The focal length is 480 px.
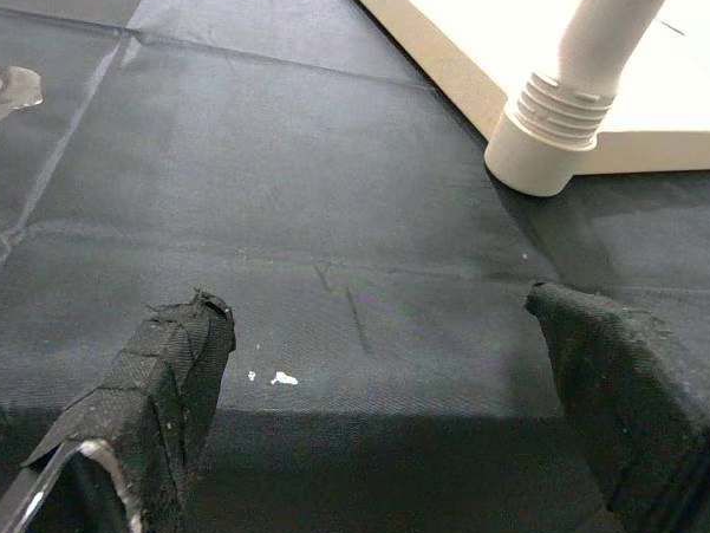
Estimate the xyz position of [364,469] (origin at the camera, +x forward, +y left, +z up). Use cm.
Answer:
(16.1, -0.3, -6.9)

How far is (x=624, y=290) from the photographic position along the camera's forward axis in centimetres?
24.0

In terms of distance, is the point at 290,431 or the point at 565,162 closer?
the point at 290,431

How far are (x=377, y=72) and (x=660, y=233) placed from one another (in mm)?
224

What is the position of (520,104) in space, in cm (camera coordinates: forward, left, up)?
(26.8, -9.4, 9.2)

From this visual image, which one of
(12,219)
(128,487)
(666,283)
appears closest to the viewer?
(128,487)

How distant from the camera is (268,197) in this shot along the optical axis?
0.744ft

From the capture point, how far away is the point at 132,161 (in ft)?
0.732

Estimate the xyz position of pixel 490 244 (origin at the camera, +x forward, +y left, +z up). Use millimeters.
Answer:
(242, -69, 11)

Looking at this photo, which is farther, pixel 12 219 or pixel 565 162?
pixel 565 162

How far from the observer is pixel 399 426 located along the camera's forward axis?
0.161 m

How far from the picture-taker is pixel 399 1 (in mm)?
406

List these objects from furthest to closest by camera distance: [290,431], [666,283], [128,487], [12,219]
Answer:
[666,283]
[12,219]
[290,431]
[128,487]

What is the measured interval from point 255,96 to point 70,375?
203mm

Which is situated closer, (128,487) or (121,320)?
(128,487)

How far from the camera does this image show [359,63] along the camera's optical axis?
364mm

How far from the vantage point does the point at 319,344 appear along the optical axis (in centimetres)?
17.5

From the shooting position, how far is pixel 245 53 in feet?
1.081

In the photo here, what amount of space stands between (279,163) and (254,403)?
0.136 m

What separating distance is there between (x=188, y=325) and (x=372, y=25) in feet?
1.382

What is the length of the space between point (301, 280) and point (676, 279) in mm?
206

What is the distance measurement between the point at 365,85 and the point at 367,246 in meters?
0.171

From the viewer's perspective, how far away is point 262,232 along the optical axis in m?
0.210
